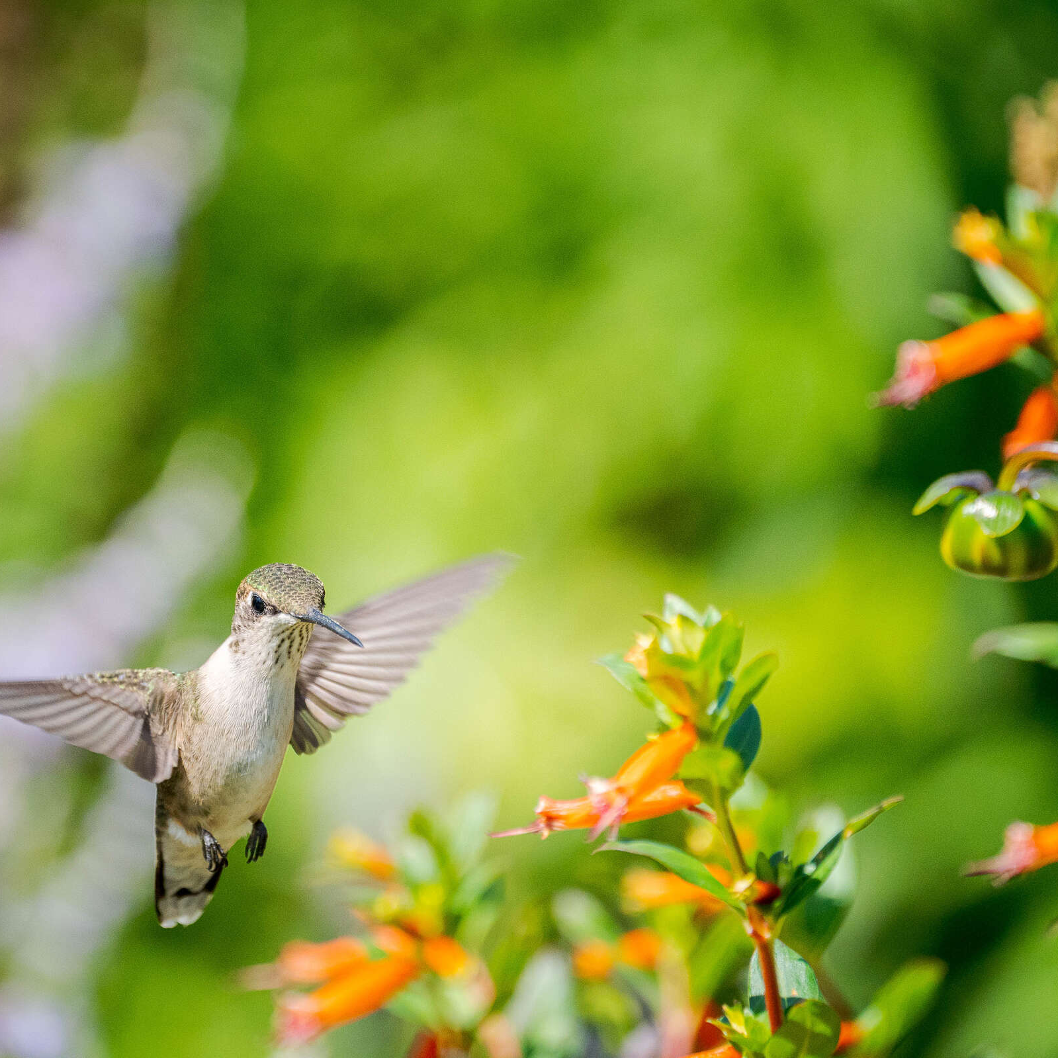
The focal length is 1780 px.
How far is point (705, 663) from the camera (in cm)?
23.2
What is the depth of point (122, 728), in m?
0.321
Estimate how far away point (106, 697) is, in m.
0.317
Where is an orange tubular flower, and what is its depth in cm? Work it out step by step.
Location: (595, 811)
Edge pixels: (491, 835), (699, 796)
Span in the image = sqrt((699 - 491)**2 + (835 - 796)**2) = 212 px
Real span ~ 2.9 cm
Depth = focal length * real span / span in the image = 1780 * 2.9 / 212 = 24.3 cm
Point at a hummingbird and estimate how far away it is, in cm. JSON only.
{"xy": [238, 708], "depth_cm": 29.7}
